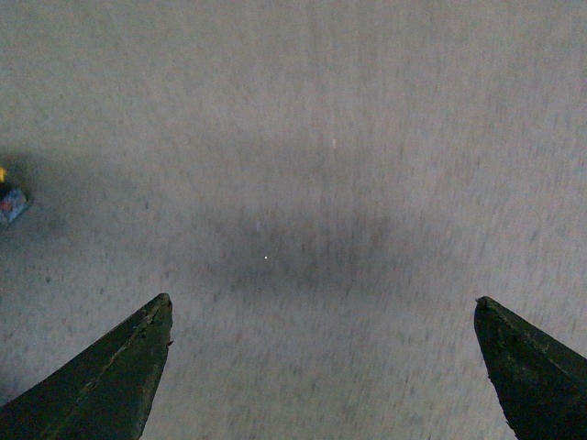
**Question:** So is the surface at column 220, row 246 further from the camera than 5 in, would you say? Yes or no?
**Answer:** Yes

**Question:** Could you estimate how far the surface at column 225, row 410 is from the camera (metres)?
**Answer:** Approximately 0.24 m

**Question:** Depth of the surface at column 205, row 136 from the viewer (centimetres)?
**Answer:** Approximately 34 cm

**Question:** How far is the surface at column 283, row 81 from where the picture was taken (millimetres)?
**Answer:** Approximately 364 mm

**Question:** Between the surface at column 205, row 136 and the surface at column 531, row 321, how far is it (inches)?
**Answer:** Approximately 12 in

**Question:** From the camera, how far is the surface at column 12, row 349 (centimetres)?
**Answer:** Approximately 26 cm

